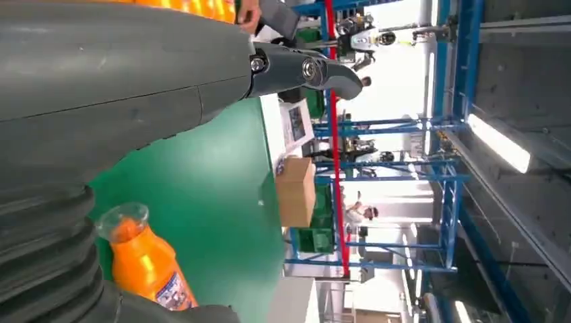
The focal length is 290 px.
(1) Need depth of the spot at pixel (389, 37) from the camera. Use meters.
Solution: About 2.864 meters
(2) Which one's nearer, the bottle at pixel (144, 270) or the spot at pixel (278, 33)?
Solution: The bottle at pixel (144, 270)
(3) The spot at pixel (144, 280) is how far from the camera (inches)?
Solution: About 13.3 inches
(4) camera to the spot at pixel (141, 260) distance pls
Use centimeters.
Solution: About 33.7 centimeters
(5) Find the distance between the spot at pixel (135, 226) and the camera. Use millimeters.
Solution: About 331 millimeters
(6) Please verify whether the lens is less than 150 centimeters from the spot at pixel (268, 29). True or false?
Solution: True
